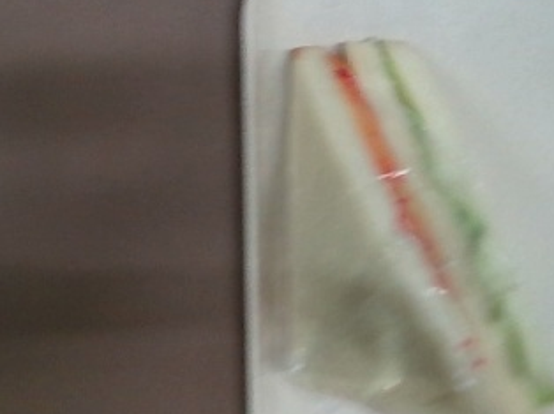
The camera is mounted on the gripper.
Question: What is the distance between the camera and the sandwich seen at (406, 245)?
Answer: 28.6 cm

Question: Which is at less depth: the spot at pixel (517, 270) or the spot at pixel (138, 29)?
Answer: The spot at pixel (138, 29)

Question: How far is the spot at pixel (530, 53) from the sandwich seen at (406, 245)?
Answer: 9.0 cm

